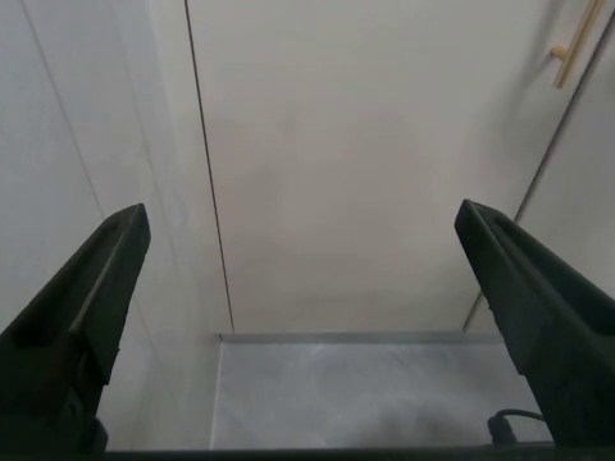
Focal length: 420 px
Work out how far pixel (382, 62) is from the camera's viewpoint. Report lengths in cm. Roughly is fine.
about 45 cm
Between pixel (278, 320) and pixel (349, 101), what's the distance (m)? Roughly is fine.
about 0.41 m
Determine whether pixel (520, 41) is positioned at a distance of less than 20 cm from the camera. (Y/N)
N
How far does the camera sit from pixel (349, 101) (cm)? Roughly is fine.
about 48 cm
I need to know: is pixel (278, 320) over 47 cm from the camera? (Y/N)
Y
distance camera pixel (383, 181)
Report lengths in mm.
about 554 mm
